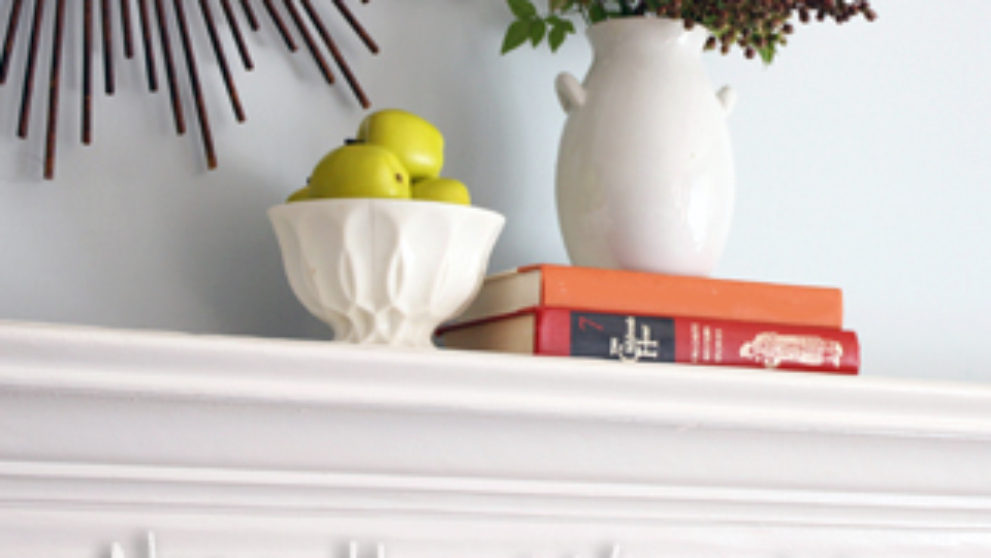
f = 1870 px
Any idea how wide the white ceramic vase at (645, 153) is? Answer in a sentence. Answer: I'd estimate 13 cm.
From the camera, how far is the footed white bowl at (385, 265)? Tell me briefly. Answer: Estimated at 128 cm.
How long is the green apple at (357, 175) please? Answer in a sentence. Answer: It's about 7 cm long.
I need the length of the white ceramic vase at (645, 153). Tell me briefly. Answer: About 19 cm, I think.
